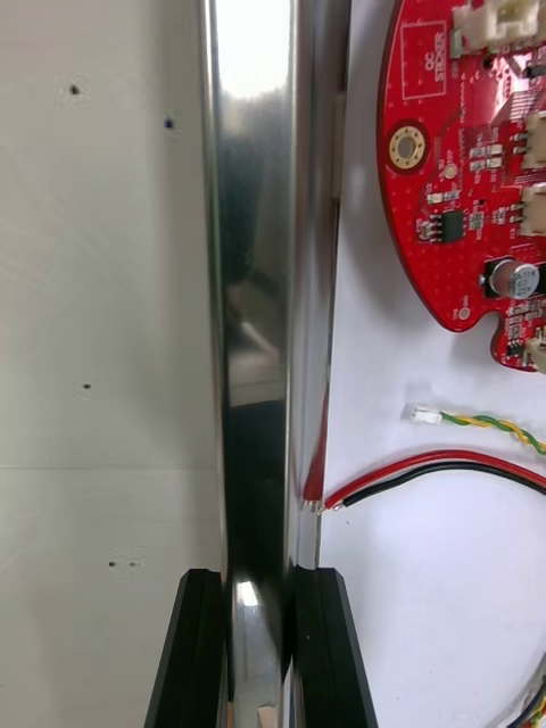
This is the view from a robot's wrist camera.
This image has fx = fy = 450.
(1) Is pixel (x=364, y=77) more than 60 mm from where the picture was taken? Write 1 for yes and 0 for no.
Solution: 1
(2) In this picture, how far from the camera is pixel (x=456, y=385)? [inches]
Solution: About 4.7 in
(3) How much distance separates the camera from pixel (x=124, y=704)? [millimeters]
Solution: About 163 mm
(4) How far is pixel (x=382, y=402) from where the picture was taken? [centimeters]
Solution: About 12.0 cm
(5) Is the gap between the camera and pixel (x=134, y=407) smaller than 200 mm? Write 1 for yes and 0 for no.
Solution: 1
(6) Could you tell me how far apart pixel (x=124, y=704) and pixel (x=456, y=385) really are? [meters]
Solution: About 0.164 m
